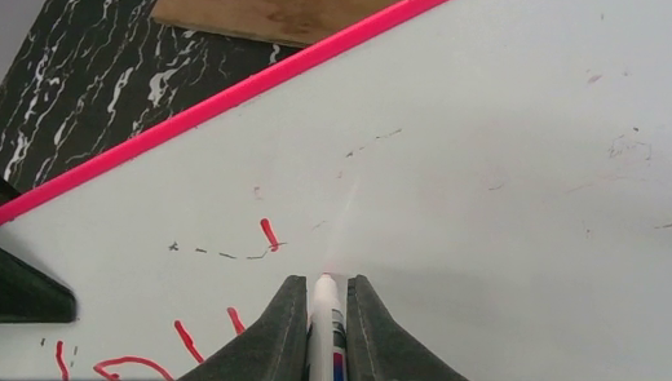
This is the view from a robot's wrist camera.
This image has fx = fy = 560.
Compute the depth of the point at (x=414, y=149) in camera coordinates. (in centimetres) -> 19cm.
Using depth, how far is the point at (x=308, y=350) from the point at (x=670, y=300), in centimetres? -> 13cm.
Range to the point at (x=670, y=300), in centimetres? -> 18cm.
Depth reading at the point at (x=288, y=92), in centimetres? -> 19cm.
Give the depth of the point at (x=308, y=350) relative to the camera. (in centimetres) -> 12cm.
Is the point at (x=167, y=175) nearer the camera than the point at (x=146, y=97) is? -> Yes.
